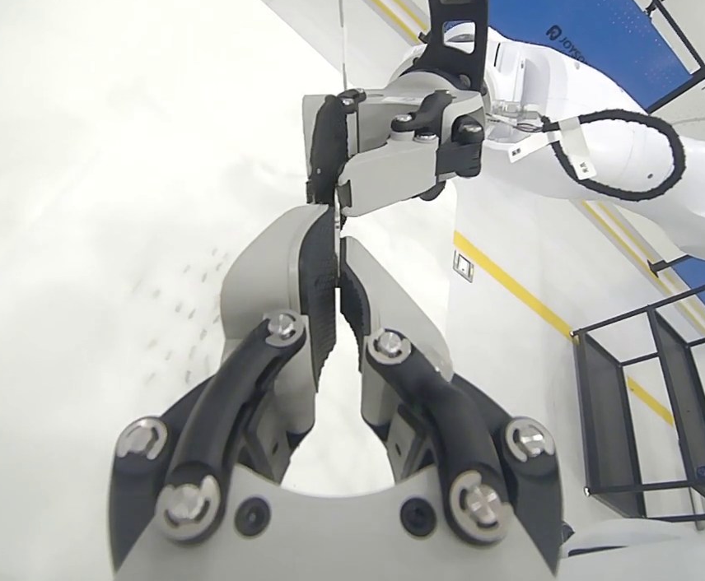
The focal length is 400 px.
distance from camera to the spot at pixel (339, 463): 0.31 m
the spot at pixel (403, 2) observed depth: 2.56 m
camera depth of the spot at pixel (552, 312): 2.18 m
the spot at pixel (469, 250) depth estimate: 1.92 m
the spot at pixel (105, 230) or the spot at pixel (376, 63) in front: The spot at pixel (105, 230)
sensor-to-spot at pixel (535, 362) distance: 1.89 m
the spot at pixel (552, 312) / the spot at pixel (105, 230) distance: 2.31 m
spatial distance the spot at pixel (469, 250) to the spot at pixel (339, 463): 1.74 m
